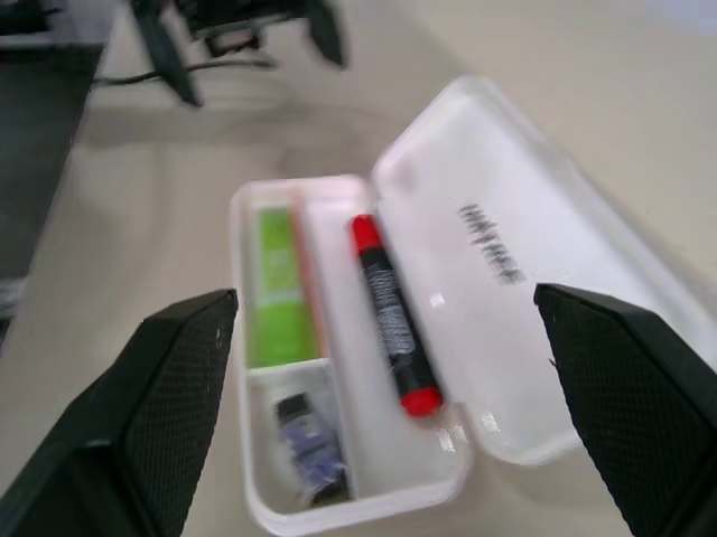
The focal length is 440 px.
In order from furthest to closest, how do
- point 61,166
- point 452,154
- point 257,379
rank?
1. point 61,166
2. point 452,154
3. point 257,379

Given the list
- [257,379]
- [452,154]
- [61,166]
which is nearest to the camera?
[257,379]

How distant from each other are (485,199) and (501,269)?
0.132 feet

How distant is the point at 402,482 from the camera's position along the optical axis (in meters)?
0.178

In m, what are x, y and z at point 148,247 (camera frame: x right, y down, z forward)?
(-0.124, -0.012, 0.266)

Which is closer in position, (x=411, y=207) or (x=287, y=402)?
(x=287, y=402)

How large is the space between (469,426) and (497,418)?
2.4 cm

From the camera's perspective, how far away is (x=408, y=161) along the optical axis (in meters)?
0.276

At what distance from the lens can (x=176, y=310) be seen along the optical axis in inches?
3.18

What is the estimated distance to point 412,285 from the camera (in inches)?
9.05

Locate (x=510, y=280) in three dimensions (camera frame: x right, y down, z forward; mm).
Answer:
(69, 6, 191)

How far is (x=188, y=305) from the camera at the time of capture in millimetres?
84

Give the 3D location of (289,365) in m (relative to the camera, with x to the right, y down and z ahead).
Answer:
(-0.029, 0.045, 0.200)

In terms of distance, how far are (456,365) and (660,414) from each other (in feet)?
0.450

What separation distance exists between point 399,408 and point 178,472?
0.146 m

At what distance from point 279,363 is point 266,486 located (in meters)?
0.051

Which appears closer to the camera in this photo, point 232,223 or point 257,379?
point 257,379

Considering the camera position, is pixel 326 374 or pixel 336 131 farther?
pixel 336 131

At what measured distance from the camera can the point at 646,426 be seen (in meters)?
0.065

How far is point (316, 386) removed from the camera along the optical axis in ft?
0.675

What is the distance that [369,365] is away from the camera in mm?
215

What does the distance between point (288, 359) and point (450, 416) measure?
0.078 m

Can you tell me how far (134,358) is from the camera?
0.216ft
